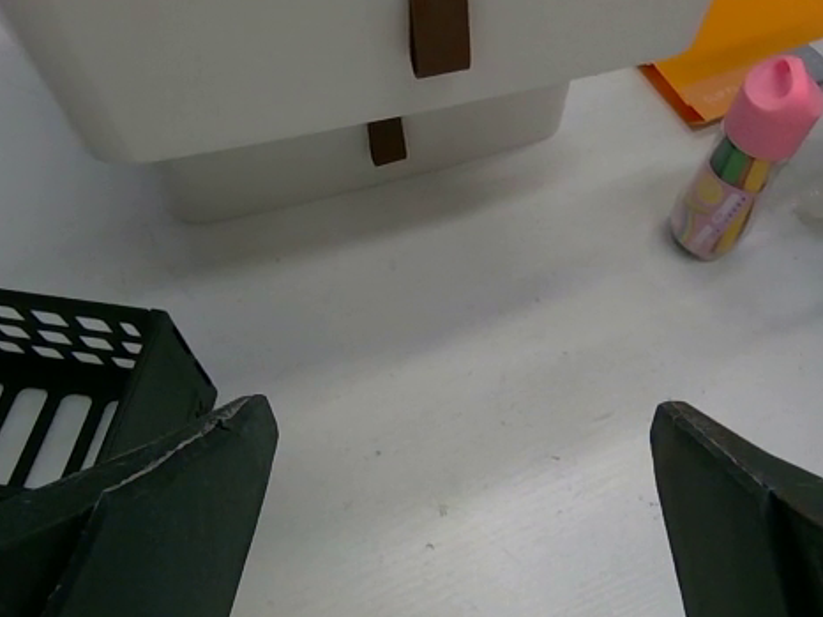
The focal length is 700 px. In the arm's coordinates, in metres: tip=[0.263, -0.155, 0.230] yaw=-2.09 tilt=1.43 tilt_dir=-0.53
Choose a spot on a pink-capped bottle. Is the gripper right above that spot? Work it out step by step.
Pink-capped bottle: pixel (742, 170)
Spot straight below the gripper: (433, 605)
Offset right in the picture ≈ 0.156 m
Offset up in the picture ≈ 0.209 m
Picture right, in the arm's axes = (cos(yaw), sin(yaw)) = (cos(-2.09), sin(-2.09)) = (-0.496, -0.868)
Picture up, in the arm's axes = (-sin(yaw), cos(yaw)) = (0.868, -0.496)
Move = offset right × picture right + offset up × picture up = 0.156 × (-0.496, -0.868) + 0.209 × (0.868, -0.496) = (0.104, -0.239) m
Goal = tip + move = (0.263, -0.155) + (0.104, -0.239) = (0.367, -0.394) m
Distance to move = √(0.104² + (-0.239)²) = 0.261 m
Lined up (within 0.02 m)? 0.261 ≥ 0.02, so no
